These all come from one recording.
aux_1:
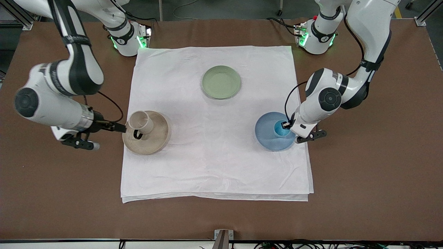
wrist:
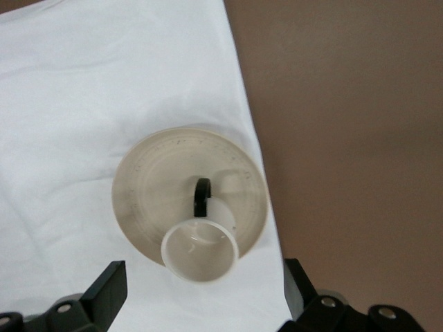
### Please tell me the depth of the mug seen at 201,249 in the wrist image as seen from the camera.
40.8 centimetres.

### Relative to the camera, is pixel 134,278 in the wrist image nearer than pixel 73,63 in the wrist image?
No.

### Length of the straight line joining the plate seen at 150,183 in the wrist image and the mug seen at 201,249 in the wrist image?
12.8 centimetres.

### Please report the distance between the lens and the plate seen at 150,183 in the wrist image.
39.8 centimetres.

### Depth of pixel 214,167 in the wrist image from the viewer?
38.4 centimetres.

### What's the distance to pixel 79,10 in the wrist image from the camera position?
34.1 centimetres.

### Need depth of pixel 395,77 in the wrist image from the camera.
33.8 centimetres.

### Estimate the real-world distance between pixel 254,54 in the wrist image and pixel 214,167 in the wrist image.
16.0 centimetres.

